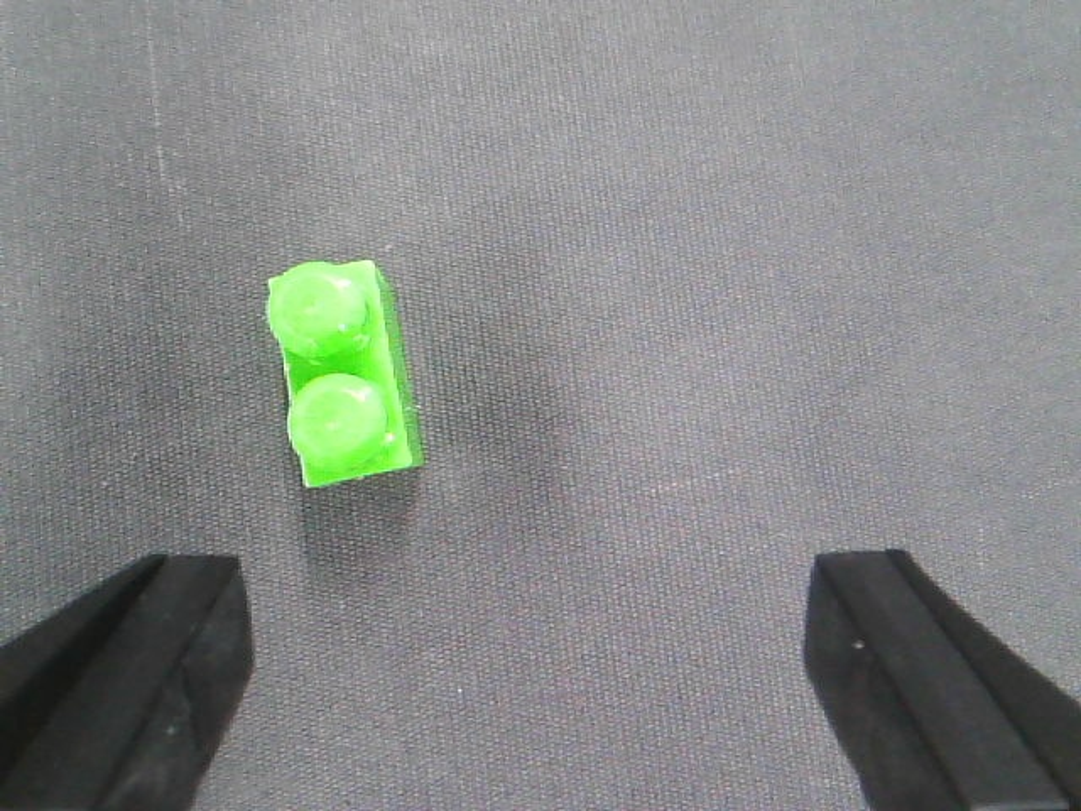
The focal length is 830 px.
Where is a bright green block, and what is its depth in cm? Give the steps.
Position in the image: (331, 313)
Opposite edges: (320, 263), (362, 475)
Size in pixels = √((362 - 320)² + (475 - 263)²) = 216 px
Actual size ≈ 5.9 cm
Depth = focal length · actual size / size in pixels = 830 · 5.9 / 216 = 22.7 cm
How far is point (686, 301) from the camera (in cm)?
28.0
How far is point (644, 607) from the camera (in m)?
0.267
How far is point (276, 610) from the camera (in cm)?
26.3
